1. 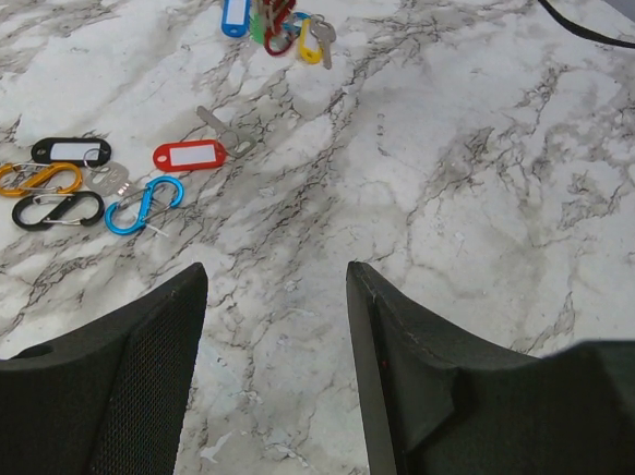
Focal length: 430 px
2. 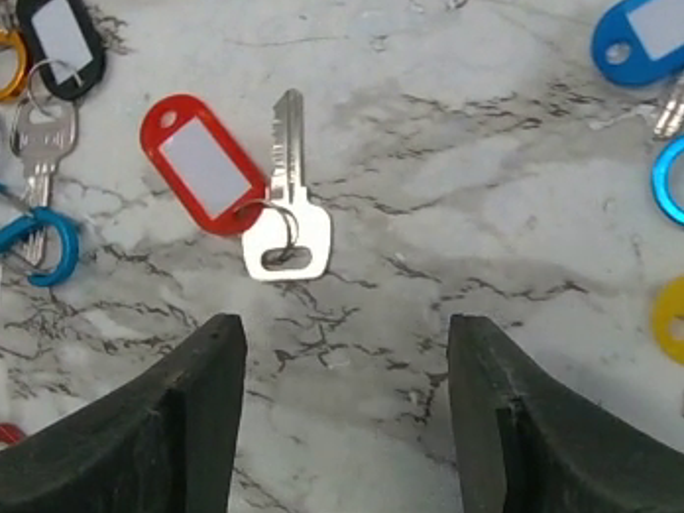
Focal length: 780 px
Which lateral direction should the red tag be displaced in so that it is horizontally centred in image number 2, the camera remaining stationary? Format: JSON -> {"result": "right"}
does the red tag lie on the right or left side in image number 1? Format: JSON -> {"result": "left"}
